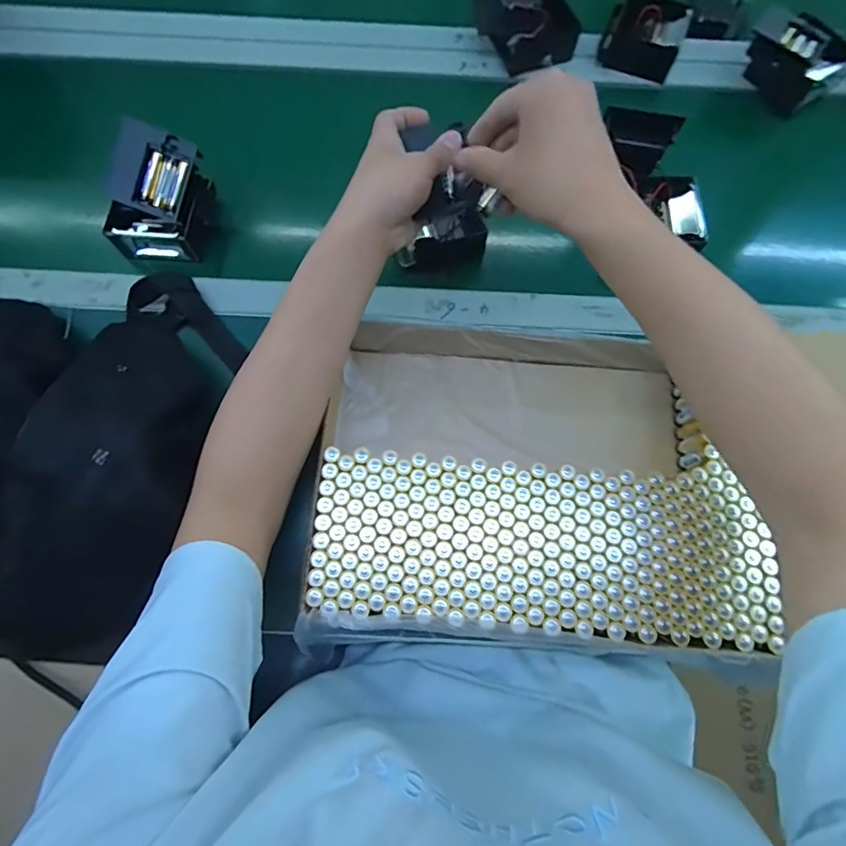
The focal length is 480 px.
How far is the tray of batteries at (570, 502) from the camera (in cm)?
41.5
